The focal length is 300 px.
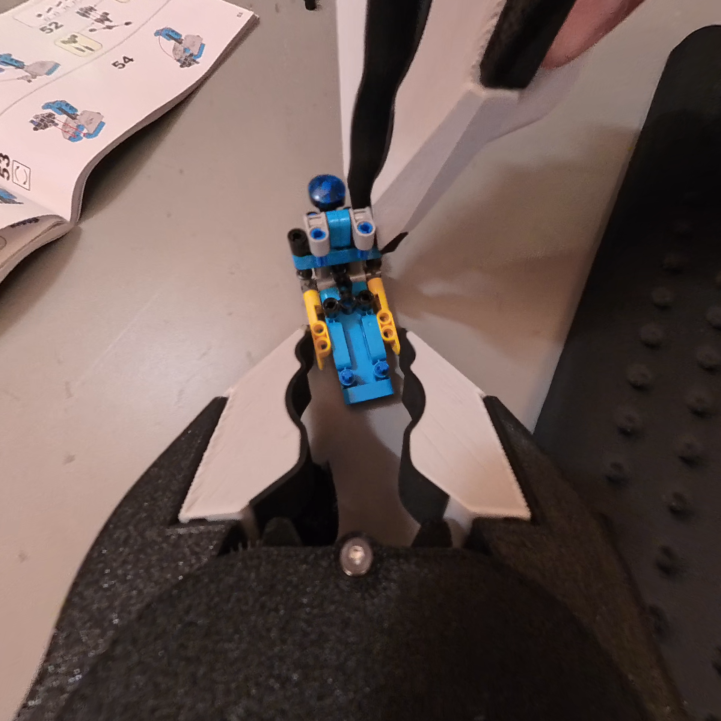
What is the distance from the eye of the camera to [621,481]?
0.398 ft

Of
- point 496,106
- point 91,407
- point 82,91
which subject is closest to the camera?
point 496,106

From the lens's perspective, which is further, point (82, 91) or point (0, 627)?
point (82, 91)

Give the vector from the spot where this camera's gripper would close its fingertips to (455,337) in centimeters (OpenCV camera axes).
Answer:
(4.9, 0.2, 0.4)

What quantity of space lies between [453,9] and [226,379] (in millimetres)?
144

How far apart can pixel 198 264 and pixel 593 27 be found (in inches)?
6.61

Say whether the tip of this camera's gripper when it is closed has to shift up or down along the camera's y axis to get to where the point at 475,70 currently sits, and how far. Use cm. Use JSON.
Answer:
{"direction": "up", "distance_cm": 4.4}

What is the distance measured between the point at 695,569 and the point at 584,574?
110 millimetres

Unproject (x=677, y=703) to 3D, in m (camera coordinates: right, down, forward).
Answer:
(0.043, 0.046, 0.041)

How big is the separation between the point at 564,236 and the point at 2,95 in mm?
318

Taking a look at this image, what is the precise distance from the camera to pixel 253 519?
0.207 feet

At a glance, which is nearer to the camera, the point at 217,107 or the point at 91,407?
the point at 91,407

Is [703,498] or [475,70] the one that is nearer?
[475,70]

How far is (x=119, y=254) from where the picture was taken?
16.0 centimetres

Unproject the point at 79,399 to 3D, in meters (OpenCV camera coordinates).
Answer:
(-0.132, 0.018, 0.142)

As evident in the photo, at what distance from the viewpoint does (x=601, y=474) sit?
123mm

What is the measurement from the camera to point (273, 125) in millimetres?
184

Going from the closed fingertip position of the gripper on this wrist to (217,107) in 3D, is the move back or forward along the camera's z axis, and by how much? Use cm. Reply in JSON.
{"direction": "forward", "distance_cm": 3.2}

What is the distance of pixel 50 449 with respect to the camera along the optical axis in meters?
0.137

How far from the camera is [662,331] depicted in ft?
0.452

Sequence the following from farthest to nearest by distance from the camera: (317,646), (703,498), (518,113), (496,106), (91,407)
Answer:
(91,407)
(703,498)
(518,113)
(496,106)
(317,646)

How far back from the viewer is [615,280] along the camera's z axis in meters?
0.152

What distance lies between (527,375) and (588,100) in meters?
0.195

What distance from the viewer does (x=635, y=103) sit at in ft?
0.653

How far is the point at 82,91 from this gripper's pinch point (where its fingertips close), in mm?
210

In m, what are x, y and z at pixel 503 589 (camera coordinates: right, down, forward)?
(0.022, 0.036, 0.048)

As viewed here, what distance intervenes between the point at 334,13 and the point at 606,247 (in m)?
0.236
